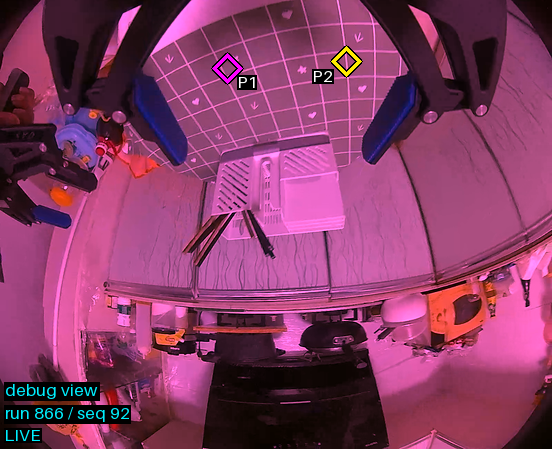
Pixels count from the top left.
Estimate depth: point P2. Roughly 25 cm
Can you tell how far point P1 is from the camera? Roughly 27 cm
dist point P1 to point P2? Roughly 19 cm
